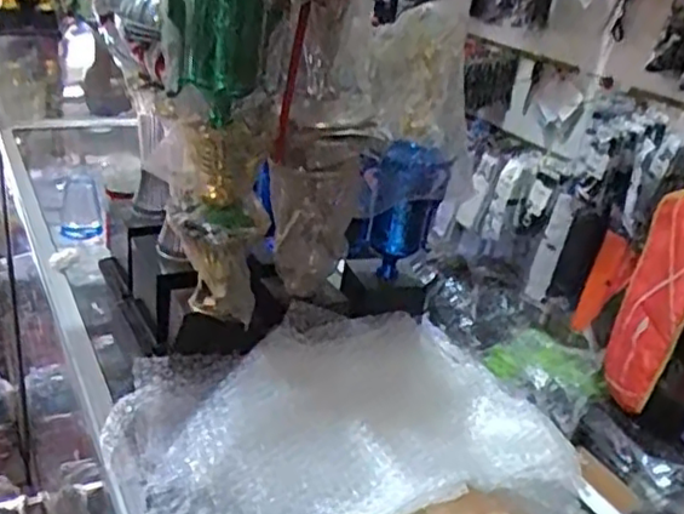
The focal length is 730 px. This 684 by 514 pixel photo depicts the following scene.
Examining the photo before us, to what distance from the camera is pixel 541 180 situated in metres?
2.551

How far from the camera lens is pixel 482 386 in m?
0.807

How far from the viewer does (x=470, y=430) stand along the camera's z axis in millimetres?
717

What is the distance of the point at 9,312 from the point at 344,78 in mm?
1989

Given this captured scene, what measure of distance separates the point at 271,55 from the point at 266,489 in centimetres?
38.9

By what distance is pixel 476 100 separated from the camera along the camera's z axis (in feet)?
9.344

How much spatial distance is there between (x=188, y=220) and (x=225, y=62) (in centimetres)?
14.9

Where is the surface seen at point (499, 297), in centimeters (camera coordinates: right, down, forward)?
(57.2, 15.0, 273.3)

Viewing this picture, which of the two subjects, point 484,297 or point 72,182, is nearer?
point 72,182

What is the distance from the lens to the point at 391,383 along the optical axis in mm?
780

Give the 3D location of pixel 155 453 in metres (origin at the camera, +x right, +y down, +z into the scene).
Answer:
(-0.171, 0.181, 0.657)

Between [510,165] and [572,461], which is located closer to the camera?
[572,461]

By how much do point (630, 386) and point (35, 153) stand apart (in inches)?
81.24

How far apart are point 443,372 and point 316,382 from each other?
0.155 metres

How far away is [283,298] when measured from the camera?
771 millimetres

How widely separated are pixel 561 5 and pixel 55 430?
6.821ft

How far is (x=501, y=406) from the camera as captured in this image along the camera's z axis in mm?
768

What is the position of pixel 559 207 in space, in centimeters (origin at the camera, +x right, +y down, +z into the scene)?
(67.5, -15.1, 235.8)

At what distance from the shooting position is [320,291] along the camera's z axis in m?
0.802

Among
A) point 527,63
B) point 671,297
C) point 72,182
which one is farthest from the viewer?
point 527,63

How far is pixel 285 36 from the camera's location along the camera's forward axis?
68.9 centimetres

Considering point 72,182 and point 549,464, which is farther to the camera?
point 72,182

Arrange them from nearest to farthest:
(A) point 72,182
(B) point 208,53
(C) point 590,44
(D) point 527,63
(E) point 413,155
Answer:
1. (B) point 208,53
2. (E) point 413,155
3. (A) point 72,182
4. (C) point 590,44
5. (D) point 527,63
